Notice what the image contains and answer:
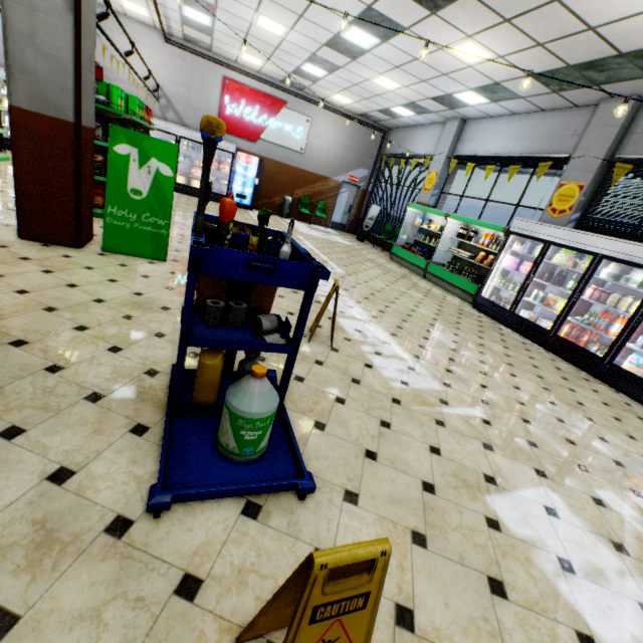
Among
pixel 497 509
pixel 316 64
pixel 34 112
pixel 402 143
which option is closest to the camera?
pixel 497 509

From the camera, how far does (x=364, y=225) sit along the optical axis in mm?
14750

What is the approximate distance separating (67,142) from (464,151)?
35.6 ft

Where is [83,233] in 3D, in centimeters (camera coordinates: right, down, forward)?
(-336, -124, 454)

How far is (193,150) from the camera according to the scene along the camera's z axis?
12.5 m

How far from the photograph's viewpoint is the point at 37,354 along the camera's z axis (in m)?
2.39

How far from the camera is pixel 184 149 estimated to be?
1206 cm

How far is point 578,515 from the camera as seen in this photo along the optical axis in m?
2.43

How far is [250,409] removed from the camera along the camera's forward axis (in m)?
1.76

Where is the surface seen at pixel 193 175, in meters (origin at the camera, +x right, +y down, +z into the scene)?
(-5.01, -5.72, 12.57)

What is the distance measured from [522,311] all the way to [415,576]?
6.93m

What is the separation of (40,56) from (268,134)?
36.3 feet

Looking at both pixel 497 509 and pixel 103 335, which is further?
pixel 103 335

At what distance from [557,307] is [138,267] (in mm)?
7635

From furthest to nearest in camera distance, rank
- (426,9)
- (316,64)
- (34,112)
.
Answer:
(316,64)
(426,9)
(34,112)

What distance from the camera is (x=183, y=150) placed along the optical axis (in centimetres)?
1259

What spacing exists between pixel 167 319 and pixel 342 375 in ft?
6.32

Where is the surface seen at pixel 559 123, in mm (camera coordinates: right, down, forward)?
(5843, -4880, 7906)

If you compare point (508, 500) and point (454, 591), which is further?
point (508, 500)

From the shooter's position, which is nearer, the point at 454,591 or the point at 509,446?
the point at 454,591

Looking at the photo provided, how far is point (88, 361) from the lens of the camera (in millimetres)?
2479

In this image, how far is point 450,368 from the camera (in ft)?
14.1

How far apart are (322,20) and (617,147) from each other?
272 inches
